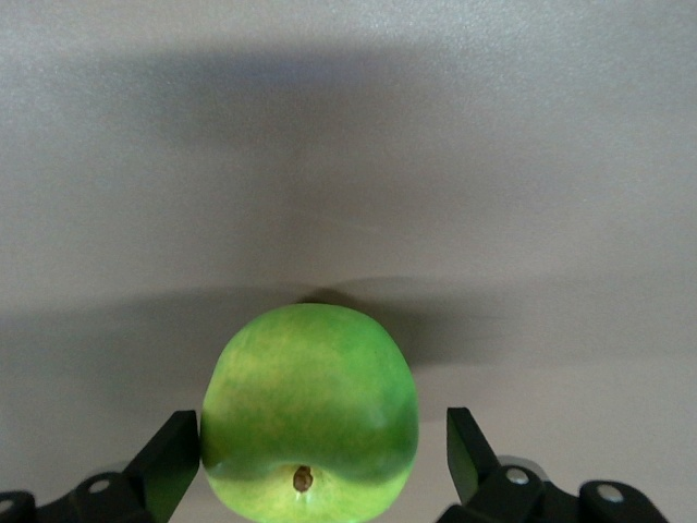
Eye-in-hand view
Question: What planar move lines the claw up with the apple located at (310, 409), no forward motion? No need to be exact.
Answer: 0 centimetres left; 2 centimetres up

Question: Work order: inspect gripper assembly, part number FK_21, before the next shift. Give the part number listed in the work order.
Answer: The part number listed is FK_21.

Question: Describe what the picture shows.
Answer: A green apple sits between two black gripper fingers on a plain, light grey surface with soft shadows.

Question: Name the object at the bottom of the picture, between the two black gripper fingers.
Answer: A green apple

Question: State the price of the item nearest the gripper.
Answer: Can't tell from the photo

